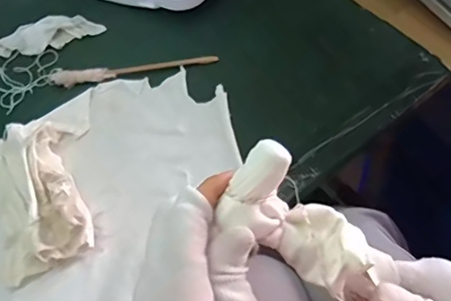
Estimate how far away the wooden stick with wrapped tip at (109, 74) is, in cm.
61.5
